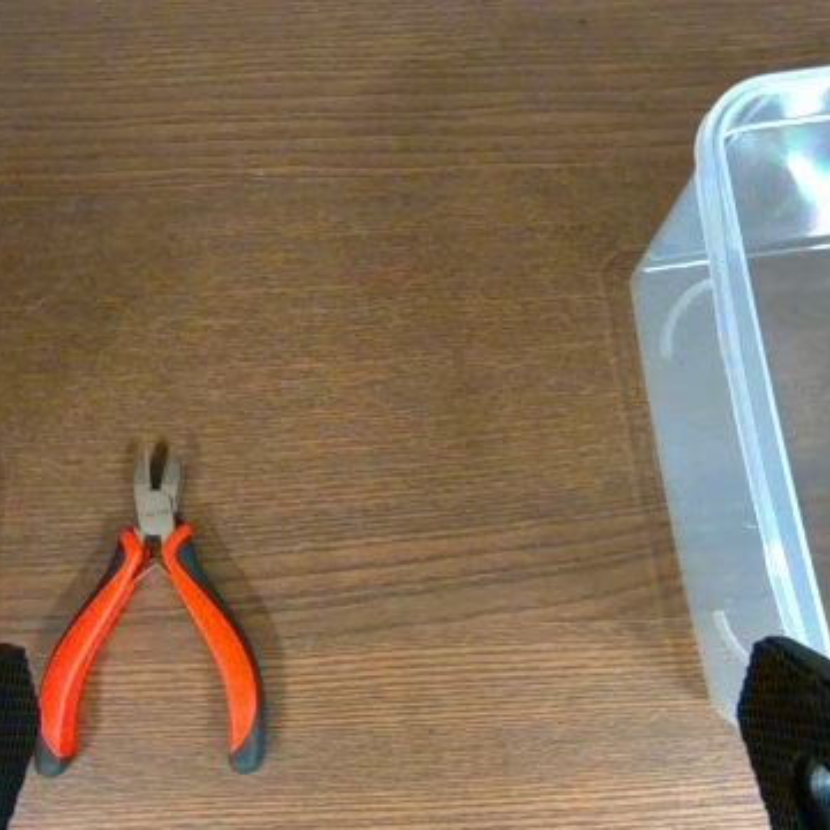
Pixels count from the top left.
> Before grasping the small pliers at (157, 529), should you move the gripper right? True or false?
False.
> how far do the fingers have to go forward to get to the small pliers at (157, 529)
14 cm.
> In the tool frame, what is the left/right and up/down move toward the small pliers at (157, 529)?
8 cm left, then 8 cm down.
